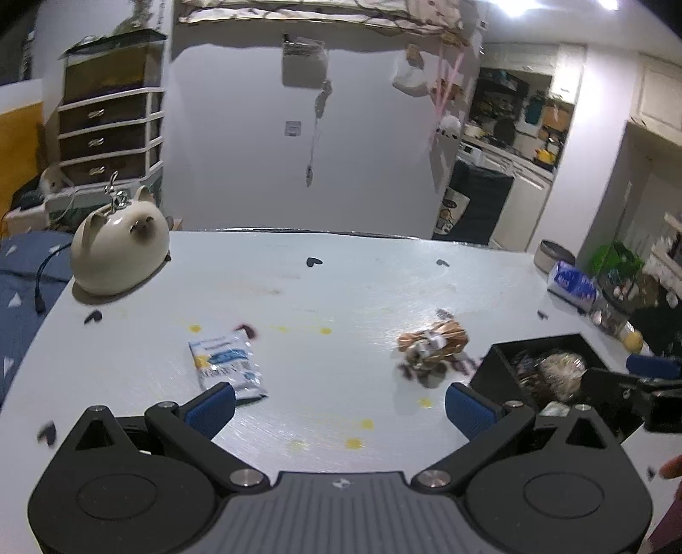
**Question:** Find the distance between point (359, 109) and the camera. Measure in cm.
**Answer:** about 96.9 cm

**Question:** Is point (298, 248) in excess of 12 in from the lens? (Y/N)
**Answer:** Y

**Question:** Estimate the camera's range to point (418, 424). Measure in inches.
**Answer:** about 12.1 in

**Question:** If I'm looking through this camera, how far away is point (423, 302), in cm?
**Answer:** about 48.1 cm

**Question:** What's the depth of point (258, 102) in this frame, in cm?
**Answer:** about 88.8 cm

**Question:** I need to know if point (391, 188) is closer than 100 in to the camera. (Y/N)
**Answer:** Y

